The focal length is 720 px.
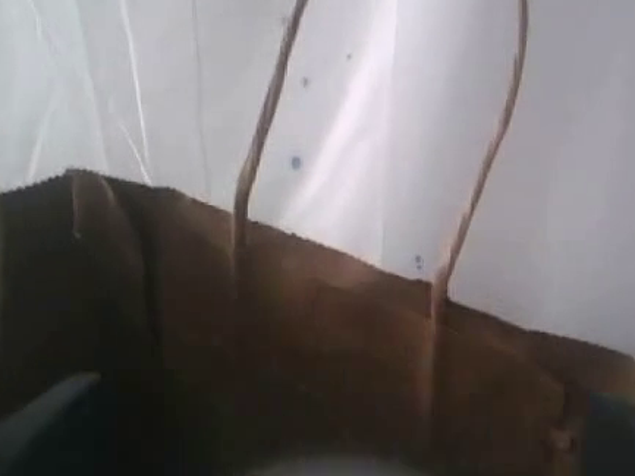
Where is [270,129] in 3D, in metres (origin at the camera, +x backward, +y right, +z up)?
(-0.546, -0.035, 0.082)

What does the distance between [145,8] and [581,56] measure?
0.30m

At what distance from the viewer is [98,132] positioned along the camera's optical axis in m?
0.61

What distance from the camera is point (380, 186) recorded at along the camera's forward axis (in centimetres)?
53.5

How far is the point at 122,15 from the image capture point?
1.746 ft

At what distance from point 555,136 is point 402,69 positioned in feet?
0.36

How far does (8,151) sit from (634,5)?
531 millimetres

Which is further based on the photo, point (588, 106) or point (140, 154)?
point (140, 154)

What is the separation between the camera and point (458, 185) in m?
0.51

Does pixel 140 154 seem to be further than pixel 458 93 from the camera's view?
Yes

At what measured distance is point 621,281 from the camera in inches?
19.65

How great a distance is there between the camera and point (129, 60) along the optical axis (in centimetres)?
55.5

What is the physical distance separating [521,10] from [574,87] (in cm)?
5.8

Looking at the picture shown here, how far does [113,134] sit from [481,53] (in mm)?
316

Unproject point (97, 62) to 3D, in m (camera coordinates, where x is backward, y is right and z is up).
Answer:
(-0.567, -0.168, 0.135)

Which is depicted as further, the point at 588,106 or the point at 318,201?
the point at 318,201

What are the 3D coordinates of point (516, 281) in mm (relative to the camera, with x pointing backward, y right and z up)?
(-530, 148, -33)

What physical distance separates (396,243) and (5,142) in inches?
14.47

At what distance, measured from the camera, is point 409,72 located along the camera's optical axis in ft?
1.56

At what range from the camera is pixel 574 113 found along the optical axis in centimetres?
44.7

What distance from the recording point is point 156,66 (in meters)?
0.55
